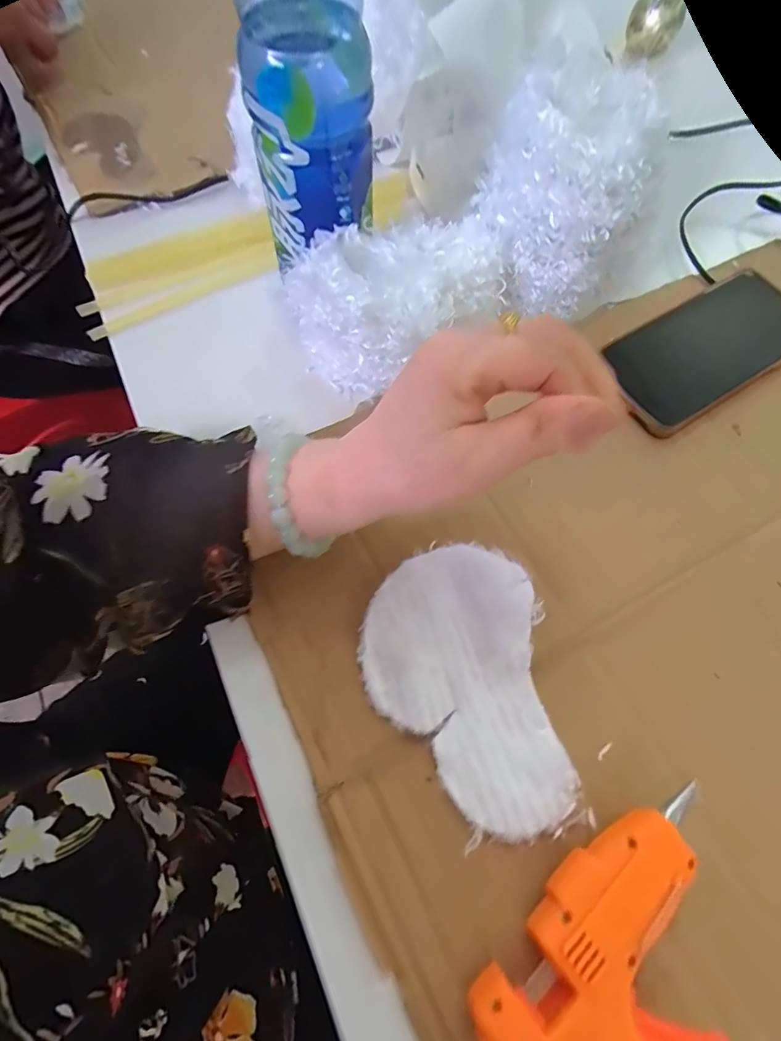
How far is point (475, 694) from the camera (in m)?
0.238
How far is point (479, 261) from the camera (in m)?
0.274
